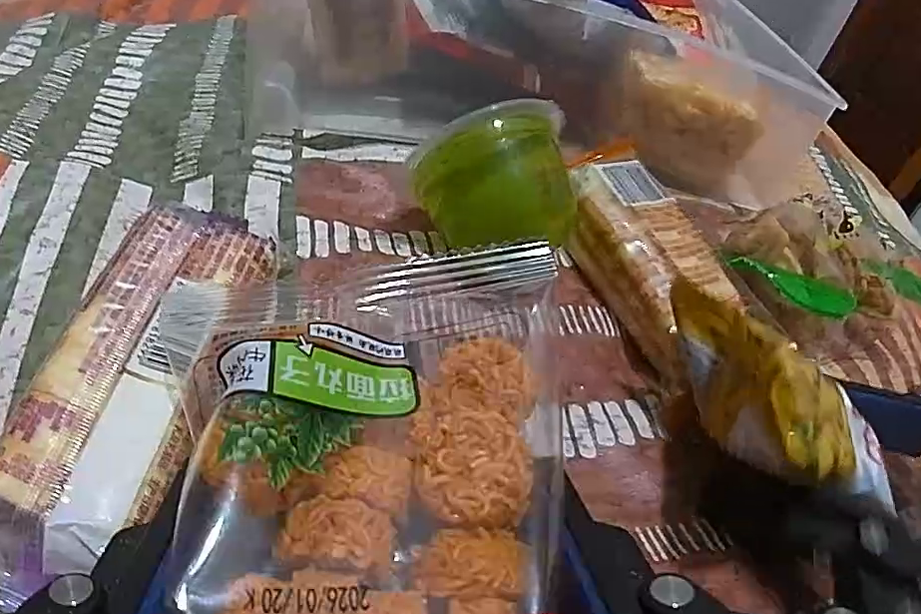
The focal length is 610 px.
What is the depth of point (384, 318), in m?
0.12
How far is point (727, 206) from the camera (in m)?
0.25
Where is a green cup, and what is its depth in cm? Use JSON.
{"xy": [492, 177], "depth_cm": 17.0}
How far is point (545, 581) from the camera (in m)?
0.09
